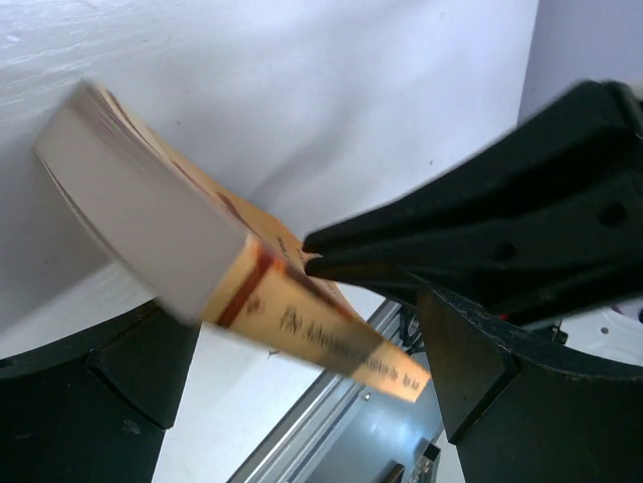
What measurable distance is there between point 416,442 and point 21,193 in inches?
28.34

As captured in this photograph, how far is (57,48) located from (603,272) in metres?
0.189

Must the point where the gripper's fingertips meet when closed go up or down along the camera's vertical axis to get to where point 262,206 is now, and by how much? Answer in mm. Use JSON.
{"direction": "up", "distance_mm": 38}

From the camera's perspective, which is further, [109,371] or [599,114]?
[599,114]

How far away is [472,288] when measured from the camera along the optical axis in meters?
0.158

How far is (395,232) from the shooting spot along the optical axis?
16.3cm

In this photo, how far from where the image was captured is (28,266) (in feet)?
0.442

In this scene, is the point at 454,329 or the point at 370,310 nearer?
the point at 454,329

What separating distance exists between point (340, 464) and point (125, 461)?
0.389 meters

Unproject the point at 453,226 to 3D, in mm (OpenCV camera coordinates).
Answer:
(51, -8, 155)

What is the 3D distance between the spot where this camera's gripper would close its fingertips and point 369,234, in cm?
3.7

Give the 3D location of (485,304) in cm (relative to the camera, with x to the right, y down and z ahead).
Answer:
(6.5, 2.3, 15.9)

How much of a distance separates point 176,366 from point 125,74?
104 mm

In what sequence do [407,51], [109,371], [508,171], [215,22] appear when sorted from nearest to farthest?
1. [109,371]
2. [508,171]
3. [215,22]
4. [407,51]

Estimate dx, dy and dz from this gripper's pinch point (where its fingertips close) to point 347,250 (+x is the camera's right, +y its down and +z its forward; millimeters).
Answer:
(15, -15, 18)

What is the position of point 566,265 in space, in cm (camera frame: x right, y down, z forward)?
(7.7, 0.6, 12.5)

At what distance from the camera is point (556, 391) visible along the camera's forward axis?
2.45 inches

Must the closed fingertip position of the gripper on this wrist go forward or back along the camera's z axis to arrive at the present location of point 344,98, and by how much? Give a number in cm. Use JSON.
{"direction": "forward", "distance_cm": 9.4}

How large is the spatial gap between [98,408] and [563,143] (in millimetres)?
151

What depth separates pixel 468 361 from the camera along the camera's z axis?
10.0 centimetres

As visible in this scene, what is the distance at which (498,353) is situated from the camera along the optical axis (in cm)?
8.2

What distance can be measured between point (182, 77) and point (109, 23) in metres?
0.031

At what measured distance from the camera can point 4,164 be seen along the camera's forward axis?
0.121 metres

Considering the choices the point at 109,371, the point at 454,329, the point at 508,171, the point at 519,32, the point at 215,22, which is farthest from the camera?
the point at 519,32

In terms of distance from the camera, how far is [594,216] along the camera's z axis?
0.119 m

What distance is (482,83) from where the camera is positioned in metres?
0.426

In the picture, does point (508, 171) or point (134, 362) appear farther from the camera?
point (508, 171)
